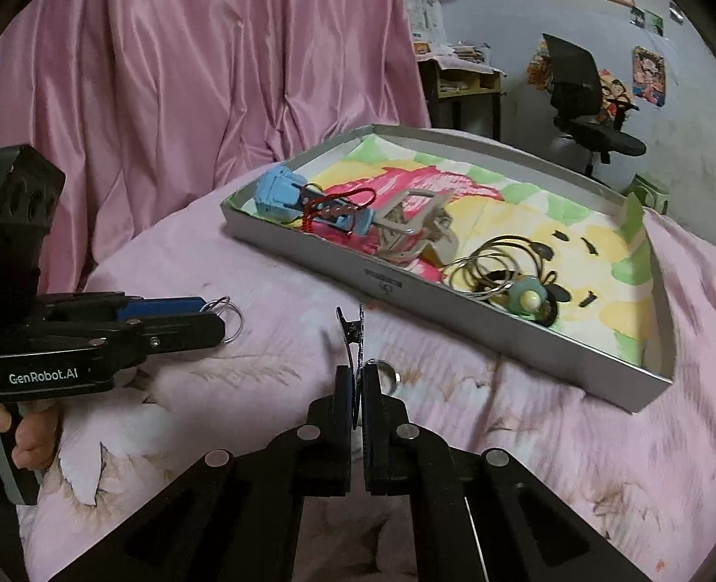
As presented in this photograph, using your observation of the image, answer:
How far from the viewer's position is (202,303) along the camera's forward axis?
0.158m

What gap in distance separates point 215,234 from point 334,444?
24.0 centimetres

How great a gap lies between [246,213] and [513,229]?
214 millimetres

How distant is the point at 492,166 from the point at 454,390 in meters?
0.282

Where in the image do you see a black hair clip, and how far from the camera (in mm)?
(350, 333), 142 mm

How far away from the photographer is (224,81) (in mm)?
462

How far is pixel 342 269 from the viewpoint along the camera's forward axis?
0.177m

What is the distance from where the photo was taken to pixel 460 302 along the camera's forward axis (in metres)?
0.137

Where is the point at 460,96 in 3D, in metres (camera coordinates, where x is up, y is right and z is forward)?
(0.796, 0.422, 0.956)

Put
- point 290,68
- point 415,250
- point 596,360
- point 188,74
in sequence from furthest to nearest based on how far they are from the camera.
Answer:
1. point 290,68
2. point 188,74
3. point 415,250
4. point 596,360

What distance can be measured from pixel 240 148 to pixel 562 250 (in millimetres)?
586

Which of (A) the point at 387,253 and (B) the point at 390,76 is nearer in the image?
(A) the point at 387,253

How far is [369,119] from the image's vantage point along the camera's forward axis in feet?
2.658

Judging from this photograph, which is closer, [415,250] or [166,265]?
[415,250]

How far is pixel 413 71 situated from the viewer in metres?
0.724

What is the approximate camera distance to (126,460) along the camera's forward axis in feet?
0.290

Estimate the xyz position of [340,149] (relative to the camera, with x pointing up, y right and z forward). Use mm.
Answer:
(174, -21, 330)

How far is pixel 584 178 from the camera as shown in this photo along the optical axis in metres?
0.240

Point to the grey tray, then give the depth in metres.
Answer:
(515, 344), 0.131 metres
